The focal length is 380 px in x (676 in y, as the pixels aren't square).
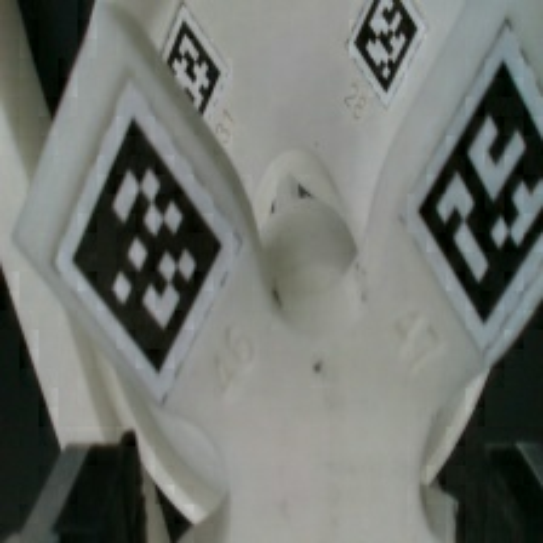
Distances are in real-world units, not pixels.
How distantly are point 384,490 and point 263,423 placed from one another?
0.088 ft

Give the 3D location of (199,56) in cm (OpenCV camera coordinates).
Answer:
(-3.3, -5.2, 17.0)

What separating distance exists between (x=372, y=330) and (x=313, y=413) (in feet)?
0.048

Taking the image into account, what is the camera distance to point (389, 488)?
8.0cm

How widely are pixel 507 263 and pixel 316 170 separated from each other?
0.114 metres

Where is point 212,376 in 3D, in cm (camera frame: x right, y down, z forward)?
(-1.2, 1.2, 7.4)

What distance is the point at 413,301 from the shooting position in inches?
2.83

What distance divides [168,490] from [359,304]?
15.6 centimetres

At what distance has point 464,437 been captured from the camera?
21.3 cm

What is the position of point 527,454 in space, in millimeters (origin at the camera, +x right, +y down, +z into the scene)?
(49, 20, 74)

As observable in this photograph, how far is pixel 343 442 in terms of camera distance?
0.077 m

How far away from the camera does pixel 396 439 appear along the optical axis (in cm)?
7.8

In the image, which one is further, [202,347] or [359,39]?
[359,39]

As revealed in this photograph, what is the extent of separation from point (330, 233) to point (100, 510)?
7.1cm

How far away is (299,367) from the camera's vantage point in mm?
74

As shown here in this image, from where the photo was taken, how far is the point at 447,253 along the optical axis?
7.0cm

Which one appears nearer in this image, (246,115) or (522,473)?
(522,473)

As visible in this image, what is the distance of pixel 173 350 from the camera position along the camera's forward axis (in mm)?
73

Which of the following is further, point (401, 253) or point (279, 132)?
point (279, 132)

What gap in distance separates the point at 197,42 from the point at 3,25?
0.080 metres

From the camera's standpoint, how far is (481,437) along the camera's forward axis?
0.699ft
